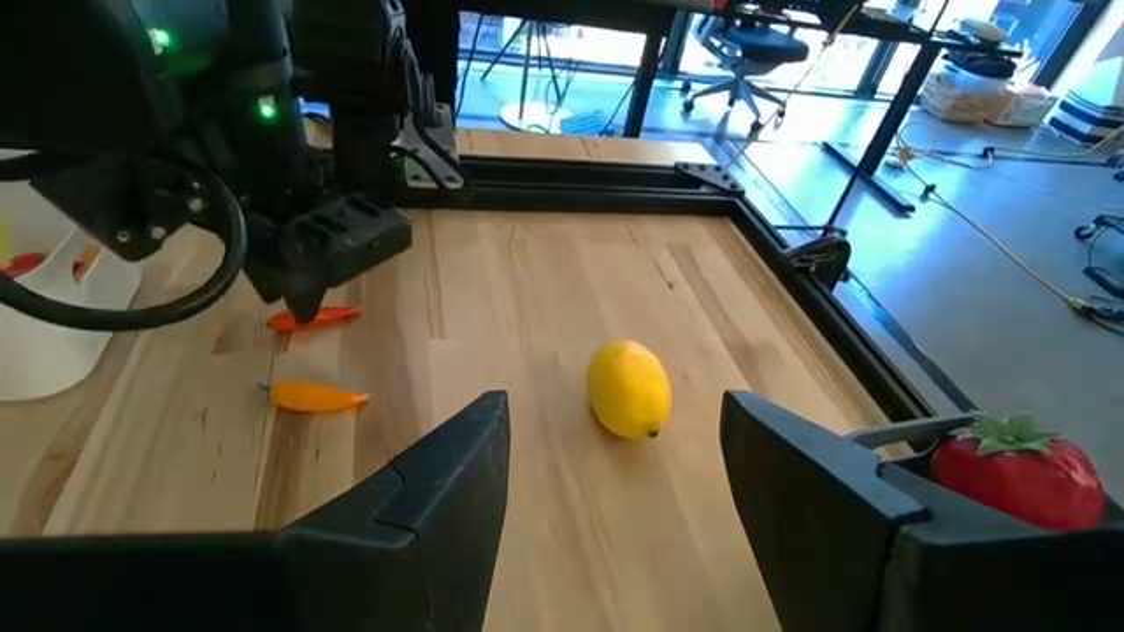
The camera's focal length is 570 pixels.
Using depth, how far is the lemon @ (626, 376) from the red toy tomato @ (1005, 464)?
18.9cm
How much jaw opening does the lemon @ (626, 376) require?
5.0cm
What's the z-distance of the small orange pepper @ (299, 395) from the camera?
32.6cm
